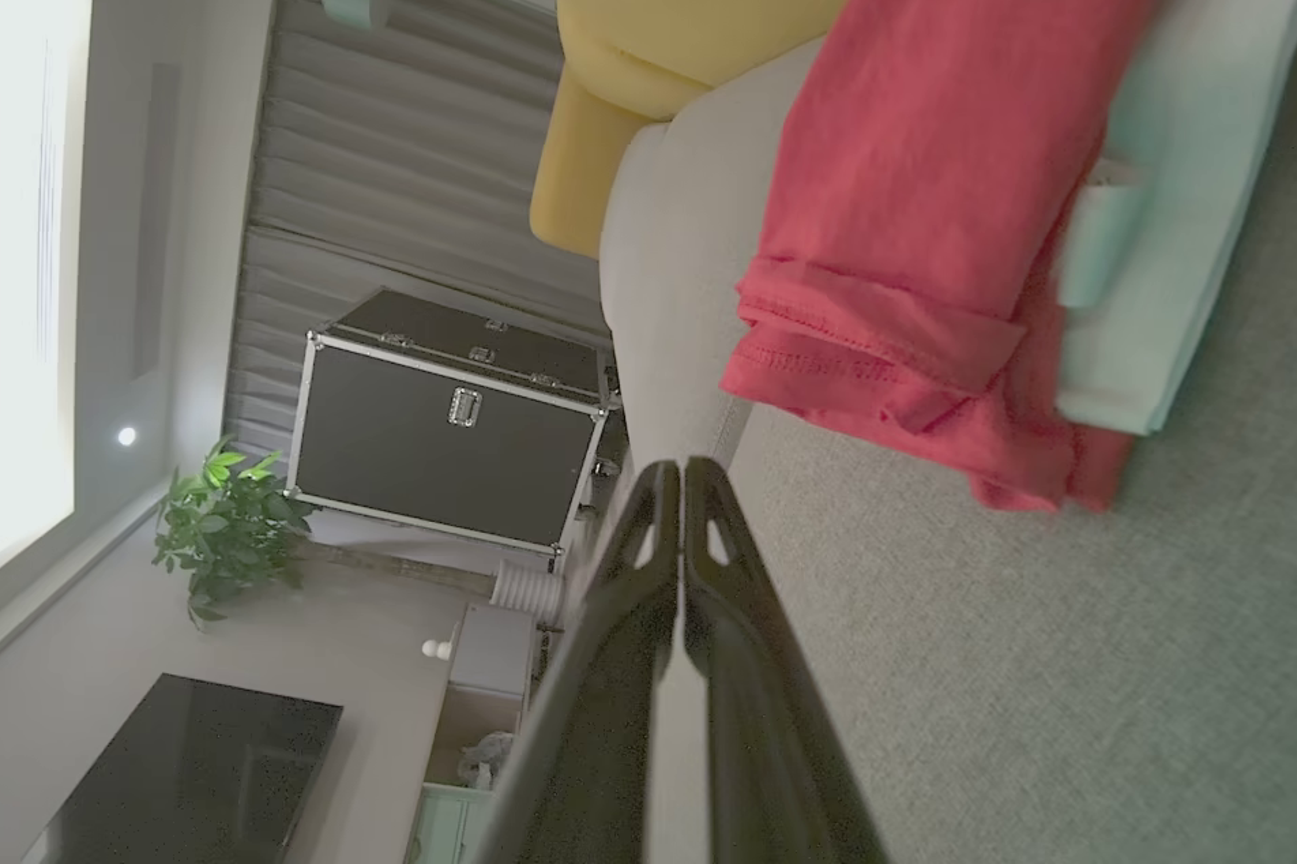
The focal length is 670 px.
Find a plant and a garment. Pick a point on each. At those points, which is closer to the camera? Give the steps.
Plant: pixel (226, 522), depth ~ 296.8 cm
Garment: pixel (962, 196), depth ~ 14.6 cm
Depths: 14.6 < 296.8
Answer: garment
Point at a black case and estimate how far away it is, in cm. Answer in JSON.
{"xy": [442, 421], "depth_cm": 267.7}
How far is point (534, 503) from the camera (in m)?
2.865
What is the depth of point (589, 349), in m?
3.518
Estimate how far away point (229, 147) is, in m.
3.180
